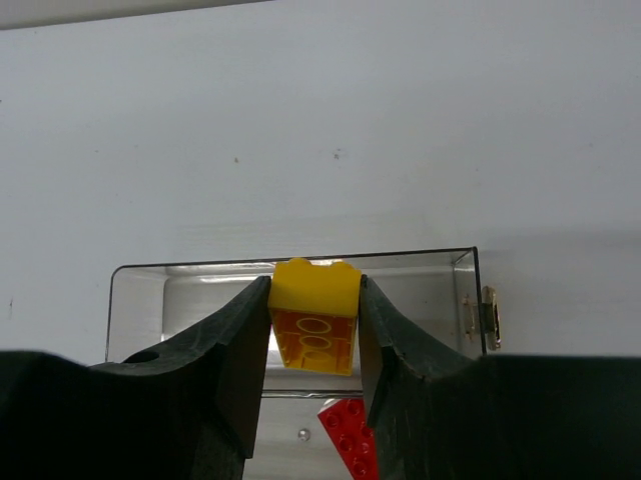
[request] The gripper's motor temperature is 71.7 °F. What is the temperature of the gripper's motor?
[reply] 71.7 °F
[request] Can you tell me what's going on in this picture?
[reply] A dark two-fingered gripper is holding a yellow toy brick above a clear box on a white surface, with a red brick lying nearby.
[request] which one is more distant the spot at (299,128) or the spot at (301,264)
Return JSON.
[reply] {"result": "spot at (299,128)"}
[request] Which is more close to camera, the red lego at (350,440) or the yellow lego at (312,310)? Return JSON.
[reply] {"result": "yellow lego"}
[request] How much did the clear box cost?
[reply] The photo can't tell me that.
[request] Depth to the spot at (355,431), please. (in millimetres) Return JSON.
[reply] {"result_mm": 246}
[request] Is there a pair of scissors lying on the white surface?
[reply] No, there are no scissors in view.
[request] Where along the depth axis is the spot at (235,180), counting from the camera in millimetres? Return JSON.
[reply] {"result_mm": 315}
